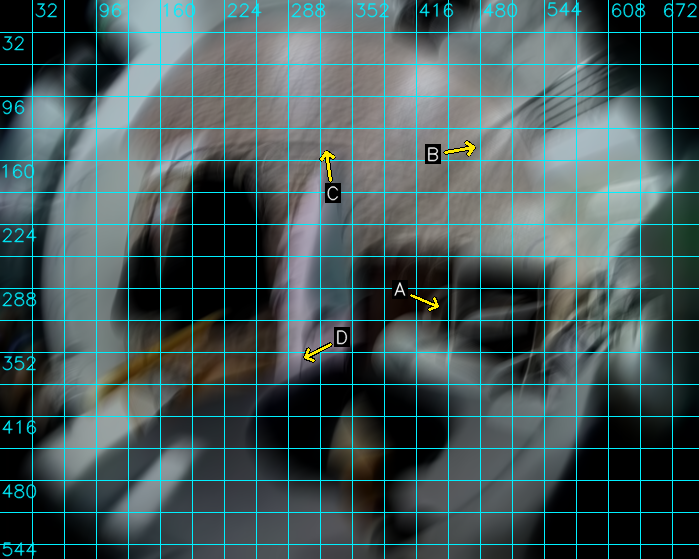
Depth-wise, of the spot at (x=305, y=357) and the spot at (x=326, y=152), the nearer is the spot at (x=305, y=357).
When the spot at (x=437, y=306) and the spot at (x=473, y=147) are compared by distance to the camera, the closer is the spot at (x=437, y=306).
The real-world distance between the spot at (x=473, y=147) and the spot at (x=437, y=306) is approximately 171.0 cm.
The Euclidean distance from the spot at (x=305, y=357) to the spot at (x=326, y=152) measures 114.8 cm.
